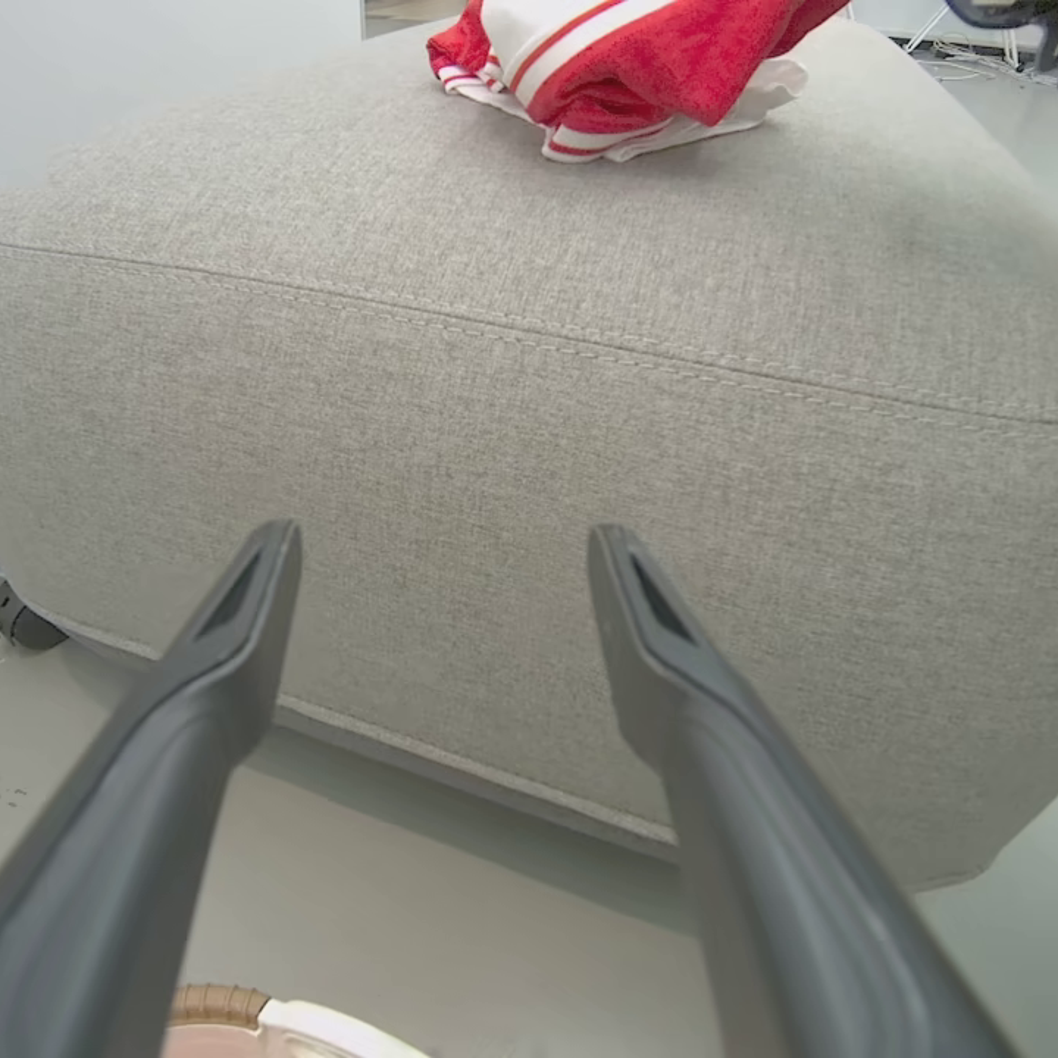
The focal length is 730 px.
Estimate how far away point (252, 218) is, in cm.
28.5
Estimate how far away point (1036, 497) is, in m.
0.21
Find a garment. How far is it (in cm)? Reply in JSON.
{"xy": [634, 75], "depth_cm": 24.9}
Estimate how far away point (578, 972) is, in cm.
38.0
